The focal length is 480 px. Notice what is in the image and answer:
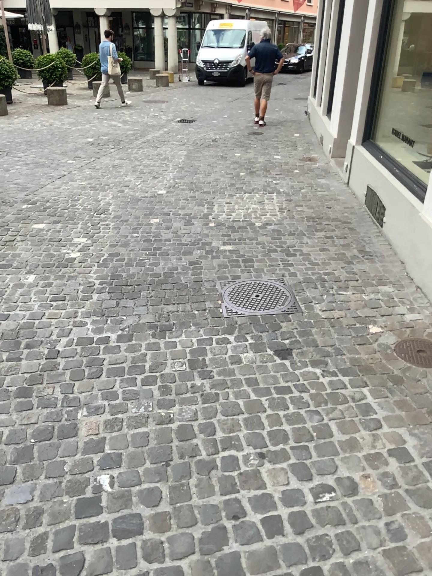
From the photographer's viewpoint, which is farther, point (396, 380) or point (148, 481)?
point (396, 380)

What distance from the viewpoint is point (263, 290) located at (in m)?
3.35

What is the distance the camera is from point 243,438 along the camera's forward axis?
2.08m

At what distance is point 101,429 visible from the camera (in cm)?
213

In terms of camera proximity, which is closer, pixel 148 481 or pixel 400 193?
pixel 148 481

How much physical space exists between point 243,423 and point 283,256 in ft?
6.40

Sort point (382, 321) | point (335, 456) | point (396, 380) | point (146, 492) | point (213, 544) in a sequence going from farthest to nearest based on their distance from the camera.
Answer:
point (382, 321)
point (396, 380)
point (335, 456)
point (146, 492)
point (213, 544)

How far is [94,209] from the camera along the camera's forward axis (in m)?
4.91

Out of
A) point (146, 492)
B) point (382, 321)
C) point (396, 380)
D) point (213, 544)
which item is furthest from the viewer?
point (382, 321)

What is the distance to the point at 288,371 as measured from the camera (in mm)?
2523

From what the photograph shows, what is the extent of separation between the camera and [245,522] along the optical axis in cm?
171

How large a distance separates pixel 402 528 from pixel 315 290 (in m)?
1.85

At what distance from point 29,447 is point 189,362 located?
0.90 meters

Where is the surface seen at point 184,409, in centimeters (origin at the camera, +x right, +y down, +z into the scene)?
(-14, 60, 225)

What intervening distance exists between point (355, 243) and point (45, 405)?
2871mm

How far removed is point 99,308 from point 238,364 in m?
1.08

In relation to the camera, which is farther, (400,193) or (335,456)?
(400,193)

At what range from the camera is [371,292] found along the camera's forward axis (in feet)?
10.8

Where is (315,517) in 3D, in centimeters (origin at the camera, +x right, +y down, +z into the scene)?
(36, 85, 172)

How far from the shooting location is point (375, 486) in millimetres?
1846

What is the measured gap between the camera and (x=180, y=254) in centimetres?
392

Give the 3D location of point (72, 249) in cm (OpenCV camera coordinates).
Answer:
(-119, -27, 399)

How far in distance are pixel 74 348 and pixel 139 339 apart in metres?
0.37
